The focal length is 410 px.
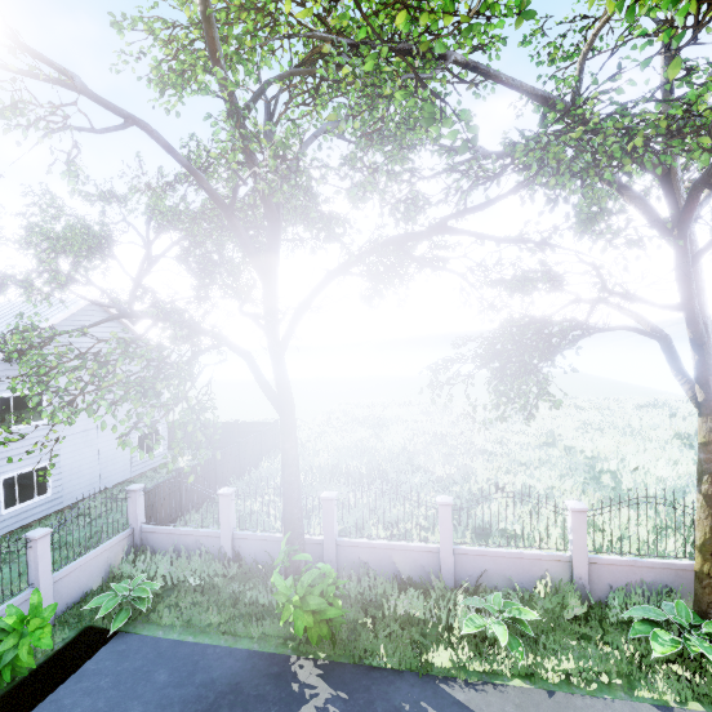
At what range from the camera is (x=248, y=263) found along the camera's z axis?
13.5 meters

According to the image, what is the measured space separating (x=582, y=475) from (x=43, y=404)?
2386cm

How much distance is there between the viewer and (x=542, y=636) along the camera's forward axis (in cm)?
947

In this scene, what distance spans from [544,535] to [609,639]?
148 inches

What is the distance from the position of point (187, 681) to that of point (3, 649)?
351cm

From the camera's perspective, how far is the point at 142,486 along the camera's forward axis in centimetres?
1347

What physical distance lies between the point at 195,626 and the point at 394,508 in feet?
25.7

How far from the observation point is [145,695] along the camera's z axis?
27.2 feet

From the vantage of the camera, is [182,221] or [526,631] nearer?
[526,631]

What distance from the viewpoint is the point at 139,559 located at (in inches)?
504

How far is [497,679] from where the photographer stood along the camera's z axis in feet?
28.3

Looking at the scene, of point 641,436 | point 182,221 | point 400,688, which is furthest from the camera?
point 641,436

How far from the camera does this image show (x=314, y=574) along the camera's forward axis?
9006mm

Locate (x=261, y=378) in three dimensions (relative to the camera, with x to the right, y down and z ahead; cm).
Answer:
(-265, 62, 1137)

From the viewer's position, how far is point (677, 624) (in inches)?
368

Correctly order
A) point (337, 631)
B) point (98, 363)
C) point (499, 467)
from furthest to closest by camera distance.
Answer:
point (499, 467), point (337, 631), point (98, 363)

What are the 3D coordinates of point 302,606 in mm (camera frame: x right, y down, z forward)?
(-1096, 5049, 8349)

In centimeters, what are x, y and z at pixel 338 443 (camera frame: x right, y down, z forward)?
(-115, 547, 2603)

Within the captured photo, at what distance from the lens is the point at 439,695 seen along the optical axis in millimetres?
8185

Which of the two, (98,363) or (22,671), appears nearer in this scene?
(98,363)

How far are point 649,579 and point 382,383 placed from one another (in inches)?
2321

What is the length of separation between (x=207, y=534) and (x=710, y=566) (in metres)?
12.9
